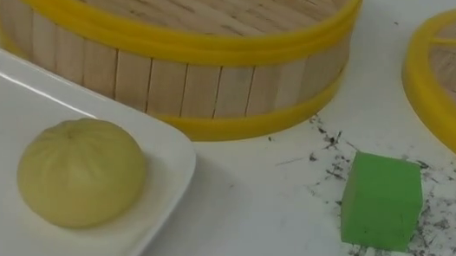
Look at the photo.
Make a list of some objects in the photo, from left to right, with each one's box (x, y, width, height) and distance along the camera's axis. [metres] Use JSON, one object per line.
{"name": "yellow-green dumpling", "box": [17, 118, 130, 110], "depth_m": 0.349}
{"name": "green block", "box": [341, 152, 81, 100], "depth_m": 0.390}

